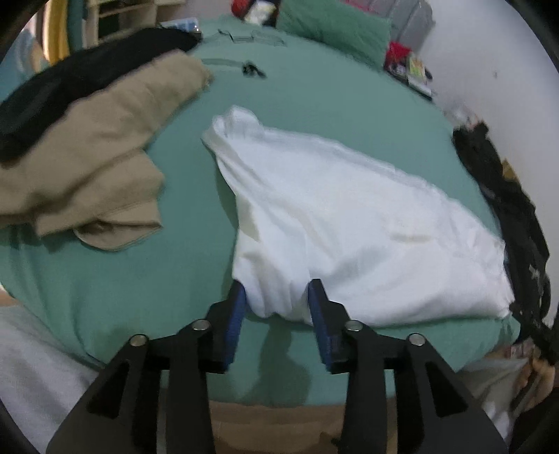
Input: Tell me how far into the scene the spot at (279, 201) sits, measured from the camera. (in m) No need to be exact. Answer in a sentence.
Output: The spot at (279, 201) lies at roughly 0.17 meters from the camera.
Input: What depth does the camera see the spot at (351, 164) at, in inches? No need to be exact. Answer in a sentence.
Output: The depth of the spot at (351, 164) is 9 inches.
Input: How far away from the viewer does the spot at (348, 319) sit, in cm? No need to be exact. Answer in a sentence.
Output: The z-distance from the camera to the spot at (348, 319) is 8 centimeters.
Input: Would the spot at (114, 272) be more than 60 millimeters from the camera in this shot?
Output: Yes
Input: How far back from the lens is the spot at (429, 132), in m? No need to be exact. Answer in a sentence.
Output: Relative to the camera, the spot at (429, 132) sits at a depth of 0.51 meters.
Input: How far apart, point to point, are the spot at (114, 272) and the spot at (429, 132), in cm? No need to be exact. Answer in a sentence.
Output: The real-world distance between the spot at (114, 272) and the spot at (429, 132) is approximately 79 centimeters.
